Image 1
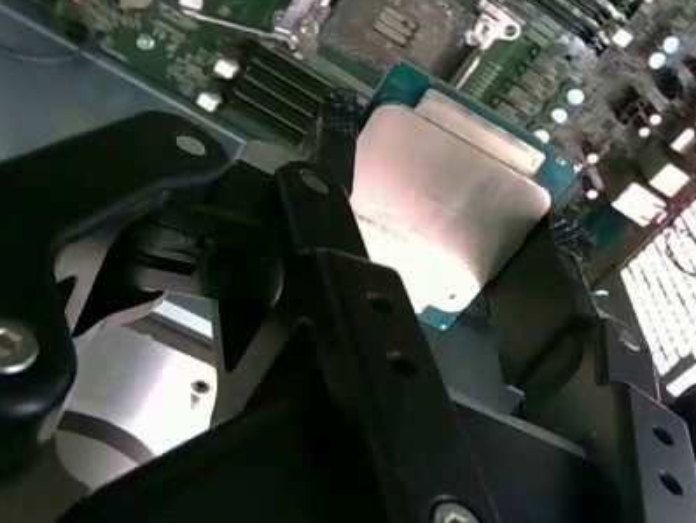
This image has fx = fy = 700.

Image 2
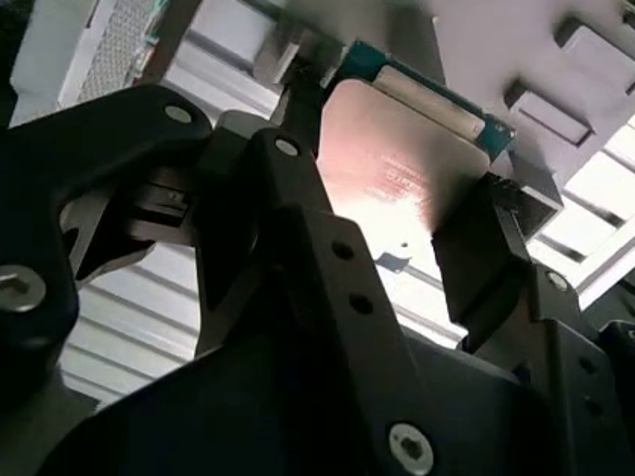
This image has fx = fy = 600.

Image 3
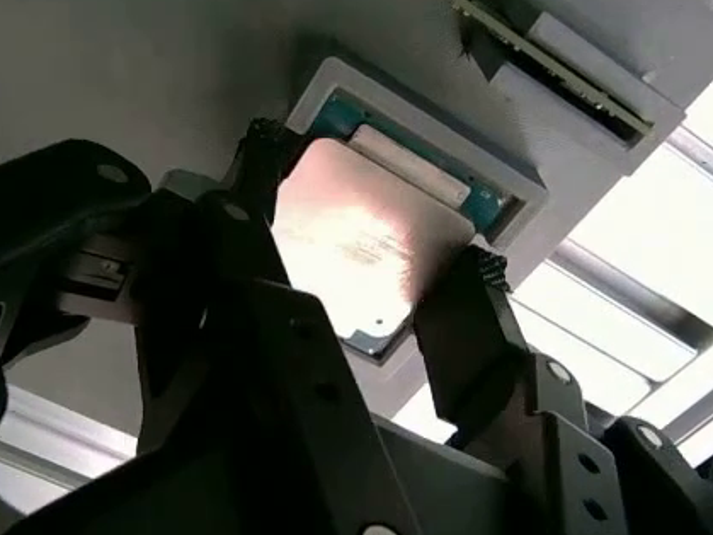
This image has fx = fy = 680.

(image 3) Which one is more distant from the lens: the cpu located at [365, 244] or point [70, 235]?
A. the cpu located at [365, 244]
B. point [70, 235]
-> A. the cpu located at [365, 244]
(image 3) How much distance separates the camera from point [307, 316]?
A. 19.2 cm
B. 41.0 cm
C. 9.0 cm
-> C. 9.0 cm
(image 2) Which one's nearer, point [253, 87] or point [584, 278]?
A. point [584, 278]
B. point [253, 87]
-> B. point [253, 87]
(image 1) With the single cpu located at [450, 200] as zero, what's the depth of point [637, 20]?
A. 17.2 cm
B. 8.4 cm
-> A. 17.2 cm
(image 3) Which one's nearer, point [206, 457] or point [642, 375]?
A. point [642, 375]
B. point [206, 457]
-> B. point [206, 457]
